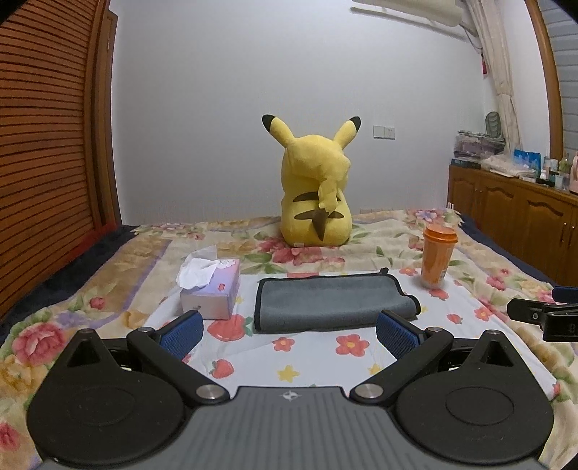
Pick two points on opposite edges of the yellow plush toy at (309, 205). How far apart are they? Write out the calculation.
Actual size ≈ 35.0 cm
Endpoints: (308, 246), (311, 134)
Apparent size = √((311 - 308)² + (246 - 134)²) = 112 px
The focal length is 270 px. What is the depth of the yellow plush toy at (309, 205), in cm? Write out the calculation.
Depth = focal length × actual size / apparent size = 270 × 35.0 / 112 = 84.4 cm
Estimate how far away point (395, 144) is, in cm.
171.4
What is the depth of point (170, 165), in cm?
164.4
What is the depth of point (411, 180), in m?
1.819
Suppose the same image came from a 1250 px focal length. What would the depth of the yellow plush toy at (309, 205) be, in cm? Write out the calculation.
Depth = focal length × actual size / apparent size = 1250 × 35.0 / 112 = 390.6 cm
